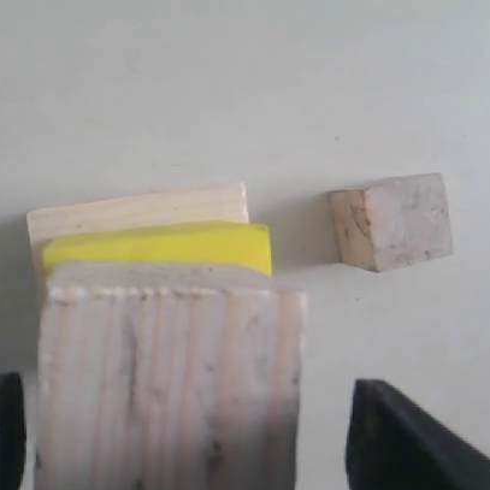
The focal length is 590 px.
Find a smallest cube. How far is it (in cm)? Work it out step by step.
Position in the image: (391, 223)
Edge pixels: (336, 235), (446, 211)
Span in pixels = √((446 − 336)² + (235 − 211)²) = 113 px
Actual span ≈ 5.2 cm
Depth = focal length × actual span ÷ span in pixels = 590 × 5.2 ÷ 113 = 27.2 cm
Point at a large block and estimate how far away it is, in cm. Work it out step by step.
Position in the image: (119, 406)
Edge pixels: (40, 407), (296, 416)
Span in pixels = √((296 − 40)² + (416 − 407)²) = 256 px
Actual span ≈ 4.6 cm
Depth = focal length × actual span ÷ span in pixels = 590 × 4.6 ÷ 256 = 10.6 cm
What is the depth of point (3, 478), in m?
0.106
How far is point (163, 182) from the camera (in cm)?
29.1
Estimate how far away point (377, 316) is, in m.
0.316
